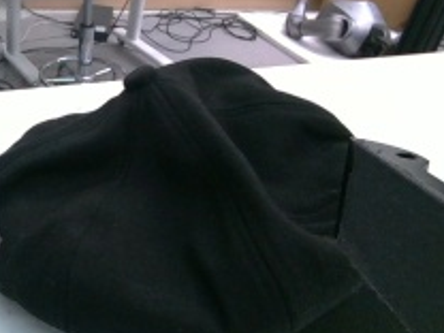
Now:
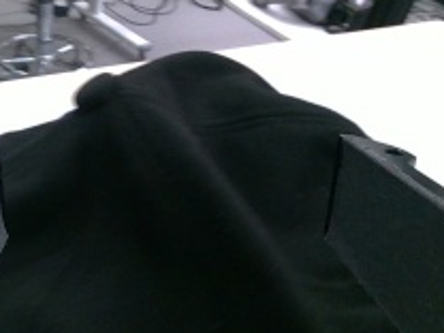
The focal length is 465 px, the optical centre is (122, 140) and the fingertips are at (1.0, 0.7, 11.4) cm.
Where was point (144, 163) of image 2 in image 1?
[166, 147]
